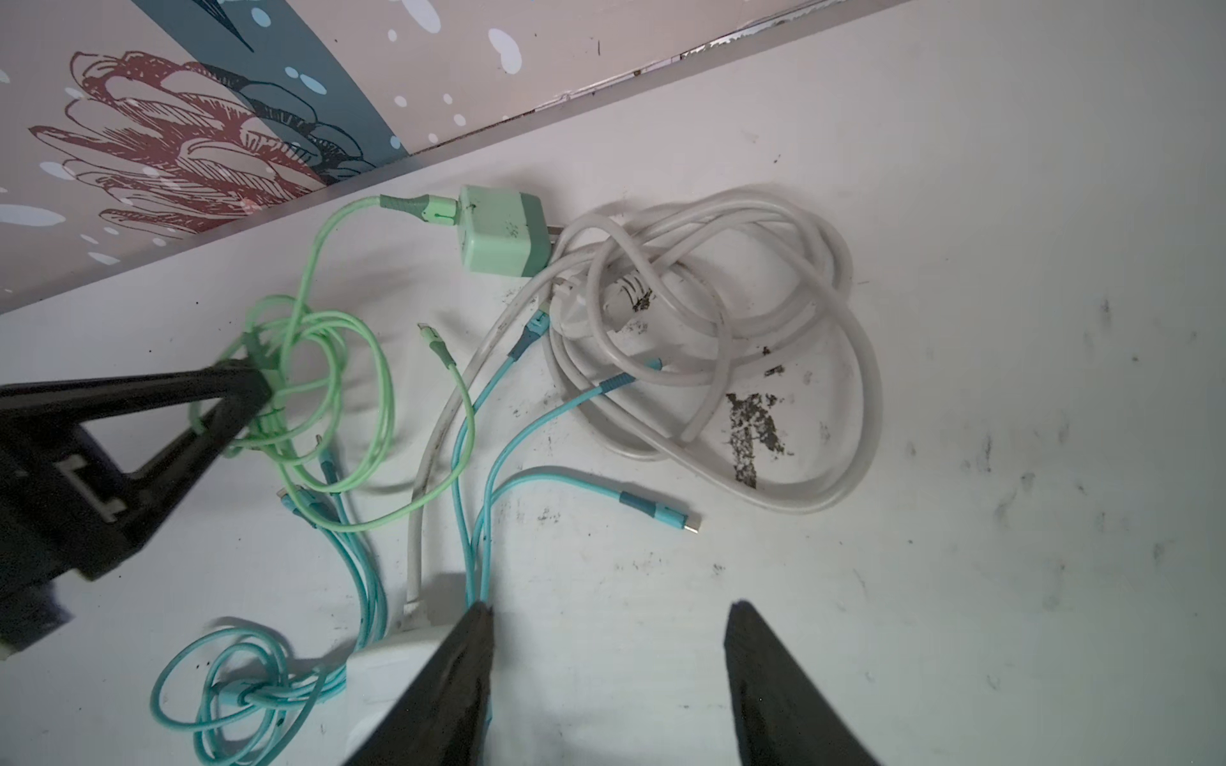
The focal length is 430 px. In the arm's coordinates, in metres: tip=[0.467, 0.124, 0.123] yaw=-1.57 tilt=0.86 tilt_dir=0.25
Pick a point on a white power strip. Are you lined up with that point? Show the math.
White power strip: at (398, 656)
Spot straight below the gripper: (675, 583)
Error right in the image ≈ -0.120 m
Error up in the image ≈ -0.027 m
Image right, in the arm's axes = (cos(yaw), sin(yaw)) = (cos(-1.57), sin(-1.57)) = (0.001, -1.000)
Image up, in the arm's axes = (-sin(yaw), cos(yaw)) = (1.000, 0.001)
Move = error right × image right + error up × image up = -0.120 × (0.001, -1.000) + (-0.027) × (1.000, 0.001) = (-0.027, 0.120) m
Target = tip + move = (0.467, 0.124) + (-0.027, 0.120) = (0.440, 0.244) m
Distance to move = √((-0.027)² + 0.120²) = 0.123 m
Lined up (within 0.02 m)? 0.123 ≥ 0.02, so no
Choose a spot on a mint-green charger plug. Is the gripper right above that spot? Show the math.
Mint-green charger plug: at (505, 228)
Spot straight below the gripper: (675, 583)
Error right in the image ≈ -0.081 m
Error up in the image ≈ 0.173 m
Image right, in the arm's axes = (cos(yaw), sin(yaw)) = (cos(-1.57), sin(-1.57)) = (0.001, -1.000)
Image up, in the arm's axes = (-sin(yaw), cos(yaw)) = (1.000, 0.001)
Move = error right × image right + error up × image up = -0.081 × (0.001, -1.000) + 0.173 × (1.000, 0.001) = (0.173, 0.081) m
Target = tip + move = (0.467, 0.124) + (0.173, 0.081) = (0.640, 0.205) m
Distance to move = √(0.173² + 0.081²) = 0.191 m
Lined up (within 0.02 m)? 0.191 ≥ 0.02, so no
